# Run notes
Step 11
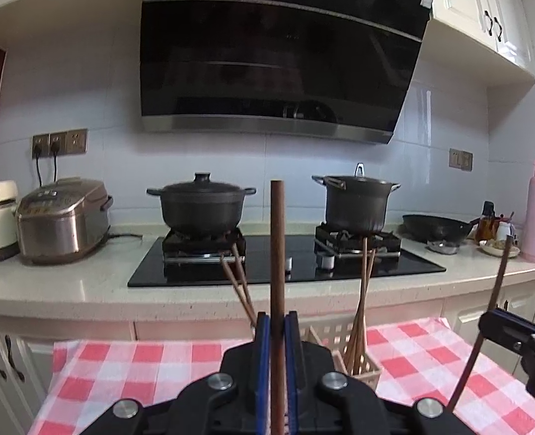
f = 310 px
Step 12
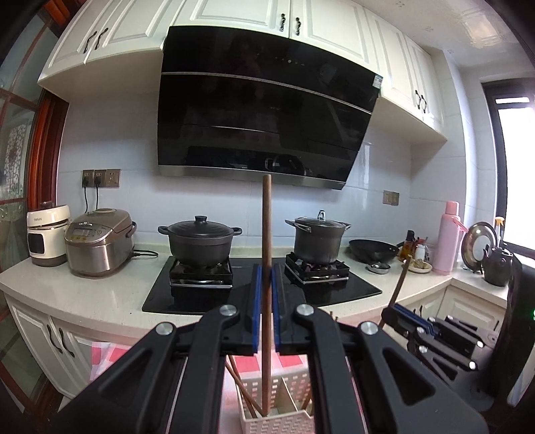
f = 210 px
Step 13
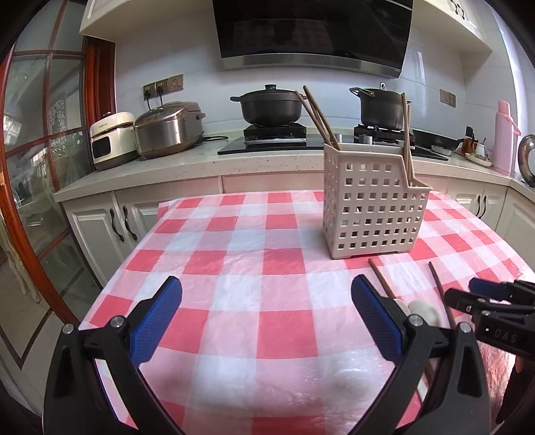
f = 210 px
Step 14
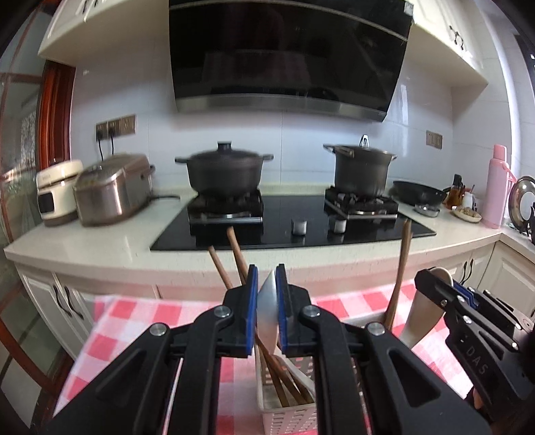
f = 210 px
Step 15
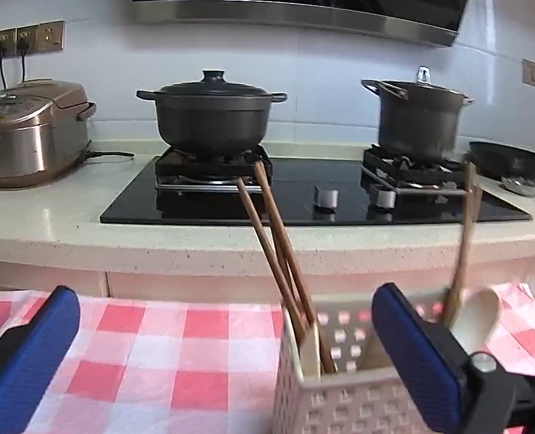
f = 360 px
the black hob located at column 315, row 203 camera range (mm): 603
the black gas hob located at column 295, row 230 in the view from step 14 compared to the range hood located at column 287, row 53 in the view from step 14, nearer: black gas hob
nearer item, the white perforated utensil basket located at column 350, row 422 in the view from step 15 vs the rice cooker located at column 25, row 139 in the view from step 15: white perforated utensil basket
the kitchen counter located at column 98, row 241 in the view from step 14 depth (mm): 440
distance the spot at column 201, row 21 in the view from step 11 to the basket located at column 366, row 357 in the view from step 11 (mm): 911
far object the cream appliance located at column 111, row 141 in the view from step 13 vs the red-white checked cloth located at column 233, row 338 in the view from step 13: cream appliance
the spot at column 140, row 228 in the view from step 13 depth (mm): 598
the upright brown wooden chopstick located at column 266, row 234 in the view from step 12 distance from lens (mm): 139
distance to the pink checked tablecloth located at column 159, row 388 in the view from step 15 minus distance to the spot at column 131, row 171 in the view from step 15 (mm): -439
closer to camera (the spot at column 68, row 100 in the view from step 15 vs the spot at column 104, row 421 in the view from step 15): spot at column 104, row 421 in the view from step 15
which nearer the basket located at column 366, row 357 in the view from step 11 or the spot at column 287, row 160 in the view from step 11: basket located at column 366, row 357 in the view from step 11
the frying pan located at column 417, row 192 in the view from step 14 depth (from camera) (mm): 779
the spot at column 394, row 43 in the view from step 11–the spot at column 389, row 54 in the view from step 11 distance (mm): 45
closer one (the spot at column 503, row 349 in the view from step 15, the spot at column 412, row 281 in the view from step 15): spot at column 503, row 349 in the view from step 15
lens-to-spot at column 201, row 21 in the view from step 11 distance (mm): 749
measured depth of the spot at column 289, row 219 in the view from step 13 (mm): 388
